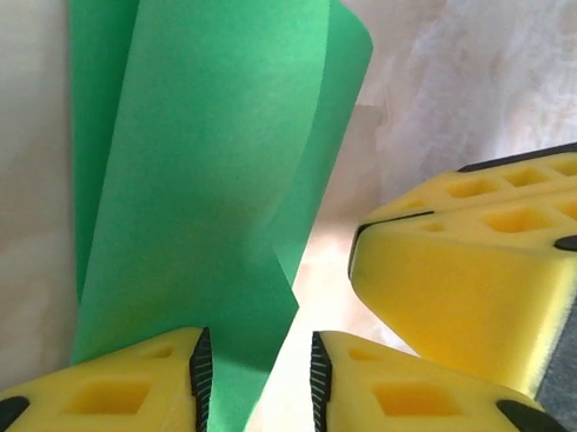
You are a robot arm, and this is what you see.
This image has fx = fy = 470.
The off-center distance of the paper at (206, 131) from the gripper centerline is 9 mm to the left.
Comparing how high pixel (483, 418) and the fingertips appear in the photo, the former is lower.
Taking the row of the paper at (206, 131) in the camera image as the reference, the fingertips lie below it.
